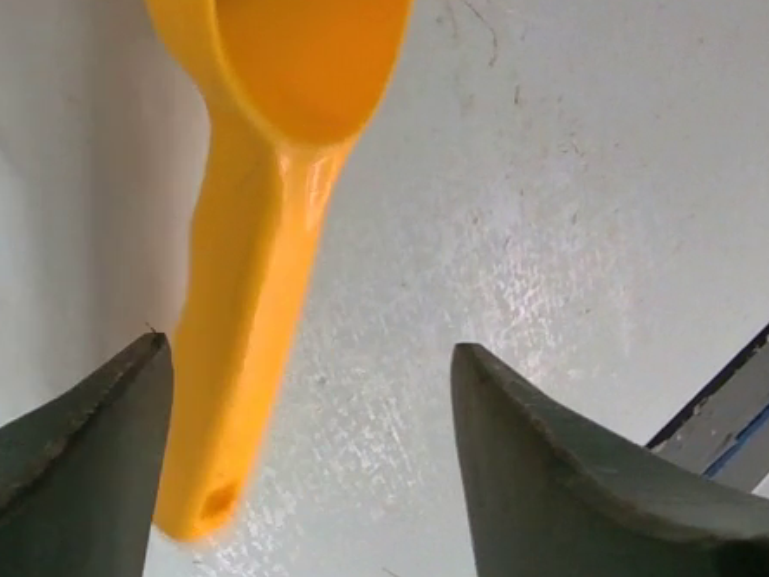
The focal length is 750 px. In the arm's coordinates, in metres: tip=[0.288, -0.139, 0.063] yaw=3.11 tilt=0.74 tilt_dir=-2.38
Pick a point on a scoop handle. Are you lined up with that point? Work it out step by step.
Scoop handle: pixel (238, 338)
Where the gripper would land, going straight down: (269, 325)
Error right in the picture ≈ -0.008 m
Error up in the picture ≈ -0.001 m
Picture right, in the arm's axes = (cos(yaw), sin(yaw)) = (cos(3.11), sin(3.11)) = (-1.000, 0.032)
Picture up, in the arm's axes = (-sin(yaw), cos(yaw)) = (-0.032, -1.000)
Move = error right · picture right + error up · picture up = -0.008 · (-1.000, 0.032) + (-0.001) · (-0.032, -1.000) = (0.008, 0.001) m
Target = tip + move = (0.288, -0.139) + (0.008, 0.001) = (0.296, -0.138) m
Distance to move = √(0.008² + 0.001²) = 0.008 m
Lined up (within 0.02 m)? 0.008 < 0.02, so yes
